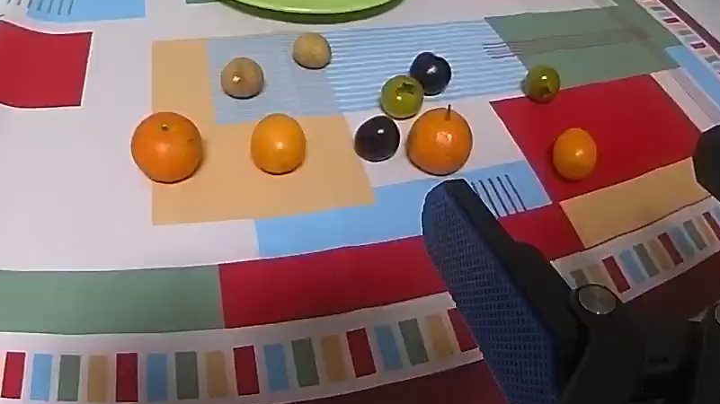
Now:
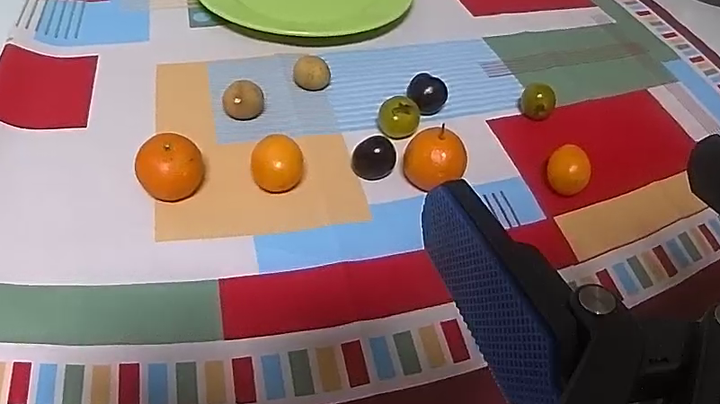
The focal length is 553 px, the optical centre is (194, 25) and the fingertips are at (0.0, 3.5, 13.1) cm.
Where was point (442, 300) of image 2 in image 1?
[445, 291]
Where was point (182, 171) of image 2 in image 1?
[180, 152]
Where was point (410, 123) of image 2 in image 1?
[413, 103]
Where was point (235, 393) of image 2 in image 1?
[237, 384]
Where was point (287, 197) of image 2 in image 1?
[288, 178]
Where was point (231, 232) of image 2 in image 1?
[231, 215]
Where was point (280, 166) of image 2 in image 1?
[281, 146]
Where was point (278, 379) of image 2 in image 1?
[280, 369]
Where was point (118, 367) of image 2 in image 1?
[115, 357]
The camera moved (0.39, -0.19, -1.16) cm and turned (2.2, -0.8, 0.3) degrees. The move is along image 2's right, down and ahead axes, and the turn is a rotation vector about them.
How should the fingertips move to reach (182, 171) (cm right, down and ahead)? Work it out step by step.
In image 1: (180, 152)
Lens distortion: small
With the camera's turn undone = (180, 152) rotated by (-2.2, 0.8, -0.3) degrees = (188, 175)
Parallax in x = 188 - 182 = 6 px, too small to triangulate
Estimated depth ≈ 30.9 cm
Right of the camera = (x - centre x) · depth / focal length = (182 - 194) · 30.9 / 553 = -0.7 cm
Down from the camera = (y - centre y) · depth / focal length = (171 - 25) · 30.9 / 553 = 8.2 cm
From the fingertips = (right, down, depth) - fingertips = (-0.7, 8.2, 30.9) - (0.0, 3.5, 13.1) = (-0.7, 4.7, 17.8) cm
Between the fingers? no
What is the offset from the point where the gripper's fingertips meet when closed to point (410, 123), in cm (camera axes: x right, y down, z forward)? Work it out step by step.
In image 1: (413, 103)
Lens distortion: significant, but it mostly cancels in the depth
With the camera's turn undone = (413, 103) rotated by (-2.2, 0.8, -0.3) degrees = (424, 124)
Parallax in x = 424 - 410 = 14 px
Pixels from centre = 424 - 194 = 230 px
Depth = (focal length · move right - pixels from centre · move ahead) / parallax = (553 · 0.39 - 230 · (-1.16)) / 14 = (215.67 - (-266.8)) / 14 = 482.47 / 14 = 34.5 cm
Right of the camera ≈ 14.4 cm
Down from the camera ≈ 6.5 cm
From the fingertips = (right, down, depth) - fingertips = (14.4, 6.5, 34.5) - (0.0, 3.5, 13.1) = (14.4, 3.0, 21.4) cm
Between the fingers? no
